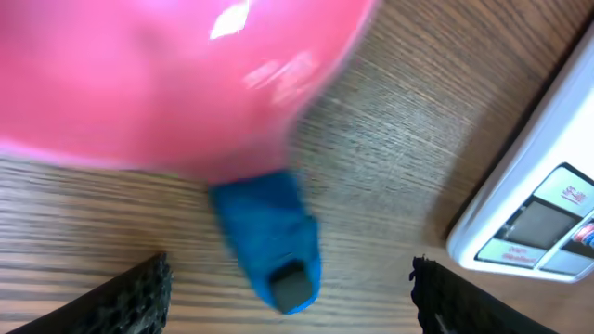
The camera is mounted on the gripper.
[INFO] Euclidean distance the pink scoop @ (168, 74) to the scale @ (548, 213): 17 centimeters
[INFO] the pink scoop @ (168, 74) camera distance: 7 centimeters
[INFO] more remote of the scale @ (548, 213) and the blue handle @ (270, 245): the scale
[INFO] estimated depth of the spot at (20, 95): 6 centimeters
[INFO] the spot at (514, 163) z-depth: 13 centimeters
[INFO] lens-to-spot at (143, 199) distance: 8 centimeters
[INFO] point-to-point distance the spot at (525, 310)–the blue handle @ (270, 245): 27 centimeters
